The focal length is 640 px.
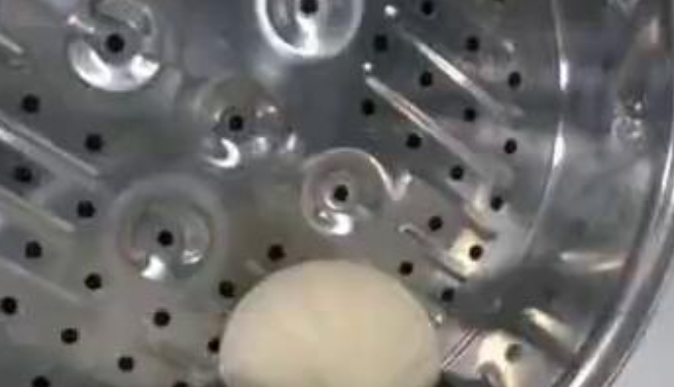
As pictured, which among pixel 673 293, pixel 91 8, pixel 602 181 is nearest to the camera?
pixel 91 8

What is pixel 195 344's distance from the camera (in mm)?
248

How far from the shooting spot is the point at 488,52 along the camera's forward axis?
0.885 ft

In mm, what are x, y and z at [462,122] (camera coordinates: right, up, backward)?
(52, 29, -270)

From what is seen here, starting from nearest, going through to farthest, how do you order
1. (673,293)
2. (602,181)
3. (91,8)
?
(91,8) < (602,181) < (673,293)

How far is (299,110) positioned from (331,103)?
0.042 feet

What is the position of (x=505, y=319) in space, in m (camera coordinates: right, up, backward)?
(0.070, -0.052, -0.264)

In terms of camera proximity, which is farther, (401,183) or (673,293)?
(673,293)

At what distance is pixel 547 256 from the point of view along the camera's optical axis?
266 millimetres

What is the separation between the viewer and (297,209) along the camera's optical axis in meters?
0.255

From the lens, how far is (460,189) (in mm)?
273

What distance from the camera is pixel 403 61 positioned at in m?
0.261

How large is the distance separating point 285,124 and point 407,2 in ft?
0.223

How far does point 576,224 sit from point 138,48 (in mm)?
180

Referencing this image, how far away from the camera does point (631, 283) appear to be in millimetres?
227

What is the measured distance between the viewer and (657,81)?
0.753ft

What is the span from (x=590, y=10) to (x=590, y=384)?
0.456 ft

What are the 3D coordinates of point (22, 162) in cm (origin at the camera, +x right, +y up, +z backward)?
(-11.1, 1.1, -22.2)

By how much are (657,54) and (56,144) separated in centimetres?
21.2

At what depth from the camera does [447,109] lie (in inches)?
10.56

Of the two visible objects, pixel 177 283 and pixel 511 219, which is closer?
pixel 177 283

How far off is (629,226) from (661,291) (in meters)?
0.026
